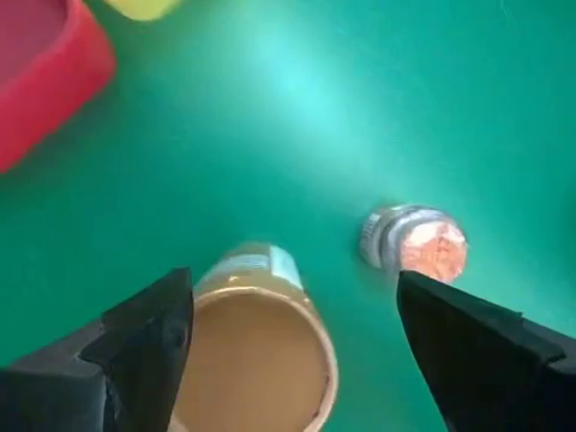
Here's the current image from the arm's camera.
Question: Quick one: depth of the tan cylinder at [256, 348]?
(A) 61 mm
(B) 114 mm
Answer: (B) 114 mm

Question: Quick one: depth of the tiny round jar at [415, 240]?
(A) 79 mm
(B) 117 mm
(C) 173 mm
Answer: (C) 173 mm

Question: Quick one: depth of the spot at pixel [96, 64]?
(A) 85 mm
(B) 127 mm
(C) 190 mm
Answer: (C) 190 mm

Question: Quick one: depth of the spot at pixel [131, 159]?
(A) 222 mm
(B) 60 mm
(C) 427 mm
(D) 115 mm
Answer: (A) 222 mm

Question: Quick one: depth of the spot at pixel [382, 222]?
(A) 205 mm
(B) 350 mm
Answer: (A) 205 mm

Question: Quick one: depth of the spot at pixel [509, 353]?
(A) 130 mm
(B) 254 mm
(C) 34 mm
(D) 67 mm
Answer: (D) 67 mm

